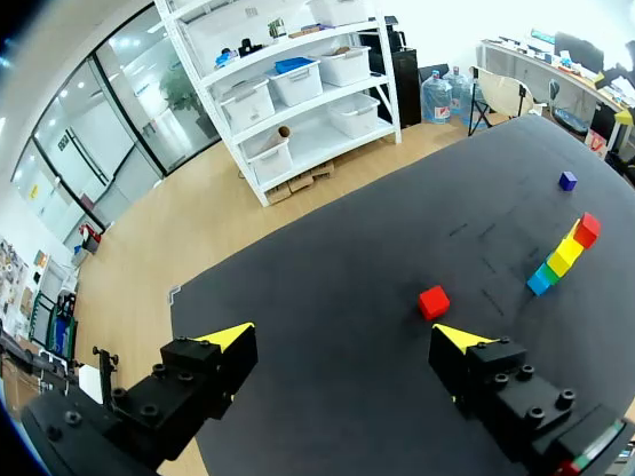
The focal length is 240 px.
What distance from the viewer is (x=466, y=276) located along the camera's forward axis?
0.291 m

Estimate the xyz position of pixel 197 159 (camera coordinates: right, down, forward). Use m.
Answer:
(-1.467, -0.934, 2.547)

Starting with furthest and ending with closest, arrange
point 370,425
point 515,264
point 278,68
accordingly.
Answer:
point 278,68, point 515,264, point 370,425

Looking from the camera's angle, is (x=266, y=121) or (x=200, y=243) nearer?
(x=266, y=121)

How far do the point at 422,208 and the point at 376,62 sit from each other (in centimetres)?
152.5

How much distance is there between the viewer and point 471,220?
1.111 ft

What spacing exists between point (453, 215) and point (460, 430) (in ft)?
1.077

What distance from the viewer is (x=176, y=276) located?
58.45 inches

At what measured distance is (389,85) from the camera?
130.7 cm

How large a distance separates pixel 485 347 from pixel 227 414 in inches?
13.96

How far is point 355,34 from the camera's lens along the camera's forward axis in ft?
4.301

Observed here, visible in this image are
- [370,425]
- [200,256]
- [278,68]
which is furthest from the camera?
[200,256]

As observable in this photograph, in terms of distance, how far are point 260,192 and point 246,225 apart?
0.779 feet

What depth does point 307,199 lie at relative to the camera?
1.556 metres

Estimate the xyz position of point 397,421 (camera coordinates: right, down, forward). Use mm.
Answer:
(88, 217, 211)

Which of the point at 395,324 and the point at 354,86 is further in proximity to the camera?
the point at 354,86

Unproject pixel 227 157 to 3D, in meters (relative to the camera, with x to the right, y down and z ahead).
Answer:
(-0.957, -0.834, 2.299)

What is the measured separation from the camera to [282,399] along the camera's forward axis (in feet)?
0.872

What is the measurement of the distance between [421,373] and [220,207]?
6.008ft

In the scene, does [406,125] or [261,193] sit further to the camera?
[406,125]

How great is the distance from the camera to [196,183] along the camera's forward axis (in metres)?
2.166

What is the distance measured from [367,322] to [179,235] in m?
1.894

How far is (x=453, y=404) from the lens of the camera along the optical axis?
0.200 m
